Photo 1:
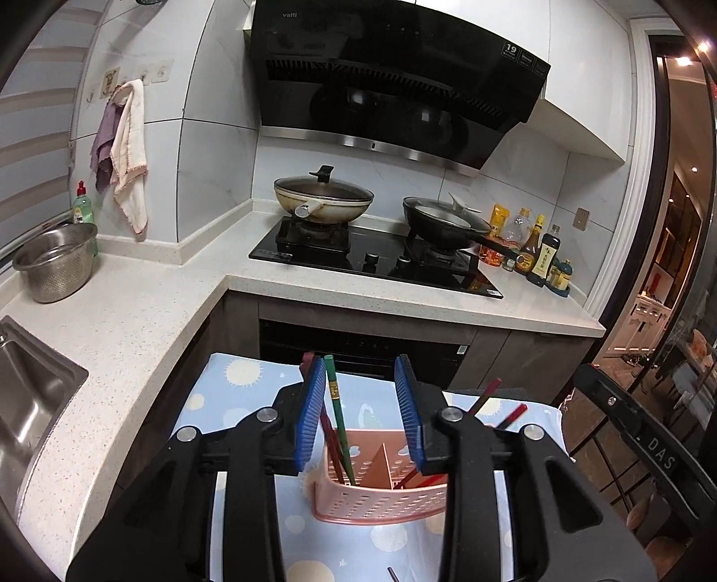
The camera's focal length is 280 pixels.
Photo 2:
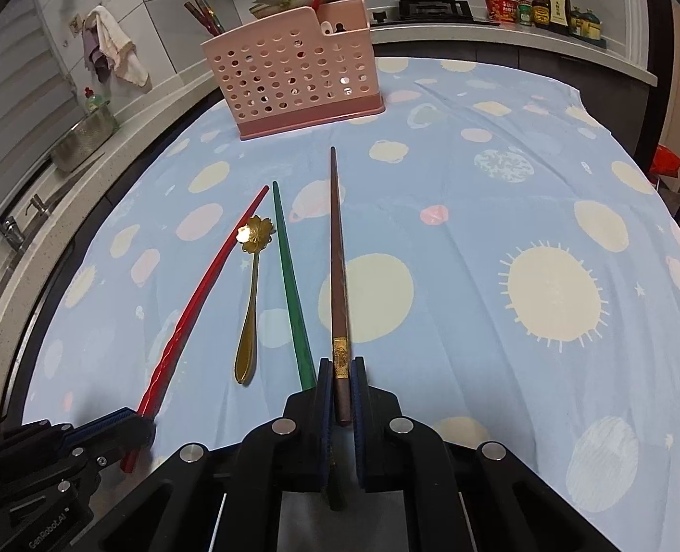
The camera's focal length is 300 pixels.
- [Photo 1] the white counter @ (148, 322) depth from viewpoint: 0.386 m
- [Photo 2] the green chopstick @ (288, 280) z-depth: 0.175 m
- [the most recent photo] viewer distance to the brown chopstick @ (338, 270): 0.166 m
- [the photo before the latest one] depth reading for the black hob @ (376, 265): 0.793 m
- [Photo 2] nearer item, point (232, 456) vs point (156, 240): point (232, 456)
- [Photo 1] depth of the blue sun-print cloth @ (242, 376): 0.415 m
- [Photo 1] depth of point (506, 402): 0.467 m
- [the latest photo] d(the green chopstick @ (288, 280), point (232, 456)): 0.116 m
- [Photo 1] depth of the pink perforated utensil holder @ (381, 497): 0.197 m
